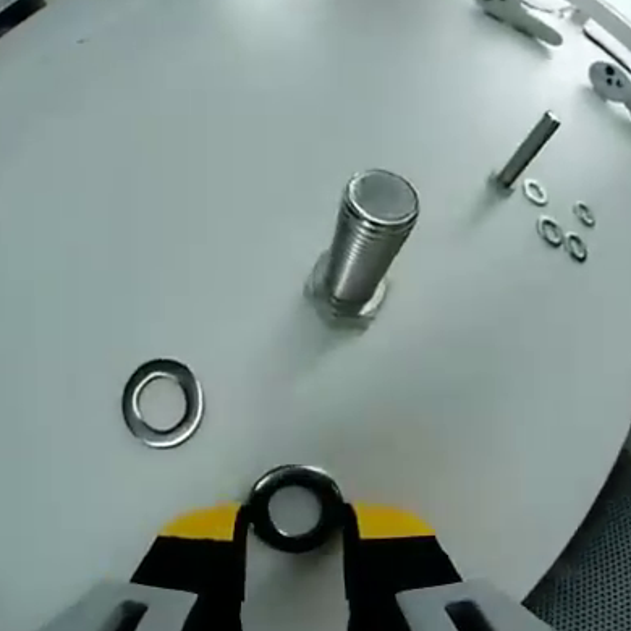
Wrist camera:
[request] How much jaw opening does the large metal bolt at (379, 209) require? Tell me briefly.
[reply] Around 1.7 cm, I'd say.
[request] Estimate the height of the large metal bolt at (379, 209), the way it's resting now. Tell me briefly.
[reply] I'd say 6.7 cm.
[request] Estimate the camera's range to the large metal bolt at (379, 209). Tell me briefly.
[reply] Its depth is about 7.3 cm.
